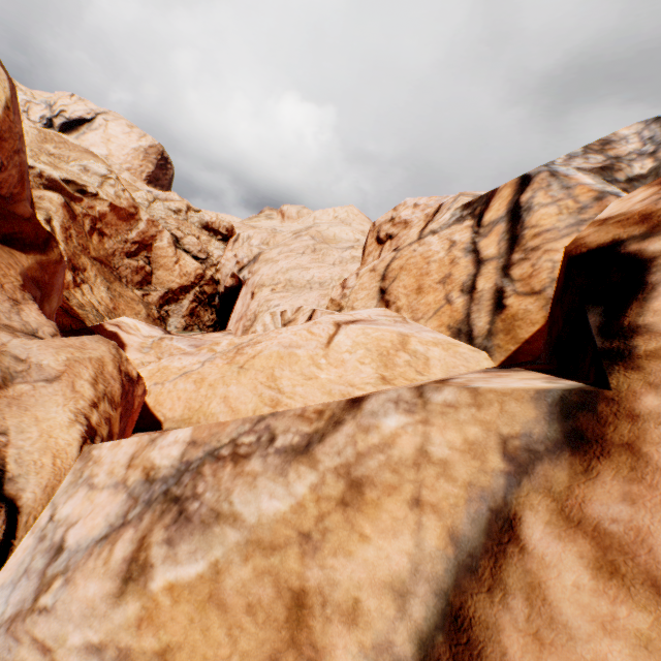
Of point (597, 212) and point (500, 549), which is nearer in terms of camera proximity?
point (500, 549)

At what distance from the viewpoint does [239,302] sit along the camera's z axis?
21.3m

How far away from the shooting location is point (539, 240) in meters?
9.11

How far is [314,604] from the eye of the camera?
2861 mm

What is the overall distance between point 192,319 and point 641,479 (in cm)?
2770

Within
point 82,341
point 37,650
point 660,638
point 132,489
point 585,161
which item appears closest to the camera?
point 660,638

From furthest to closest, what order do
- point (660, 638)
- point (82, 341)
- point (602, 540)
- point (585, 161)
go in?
point (585, 161), point (82, 341), point (602, 540), point (660, 638)

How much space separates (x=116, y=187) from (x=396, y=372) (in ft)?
72.4

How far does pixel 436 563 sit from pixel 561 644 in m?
0.86

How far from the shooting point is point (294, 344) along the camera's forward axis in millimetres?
10328

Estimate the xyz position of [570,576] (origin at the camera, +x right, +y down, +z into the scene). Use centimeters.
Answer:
(161, 165, 221)

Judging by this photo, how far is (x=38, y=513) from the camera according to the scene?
4324 mm

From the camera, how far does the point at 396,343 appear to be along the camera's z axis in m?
9.76

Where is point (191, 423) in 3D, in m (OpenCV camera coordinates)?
(-3.71, 2.49, 8.82)

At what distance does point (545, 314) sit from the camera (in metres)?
8.15

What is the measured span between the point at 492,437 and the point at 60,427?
6122 mm

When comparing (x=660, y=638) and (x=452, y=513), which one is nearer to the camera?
(x=660, y=638)

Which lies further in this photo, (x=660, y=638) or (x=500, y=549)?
(x=500, y=549)

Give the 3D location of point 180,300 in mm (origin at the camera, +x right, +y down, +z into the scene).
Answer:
(-11644, -2361, 25609)

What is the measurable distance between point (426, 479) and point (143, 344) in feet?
51.5

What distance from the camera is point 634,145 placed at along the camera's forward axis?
10961 millimetres

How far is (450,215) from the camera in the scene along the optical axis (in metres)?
13.1

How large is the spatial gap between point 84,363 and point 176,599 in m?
5.02
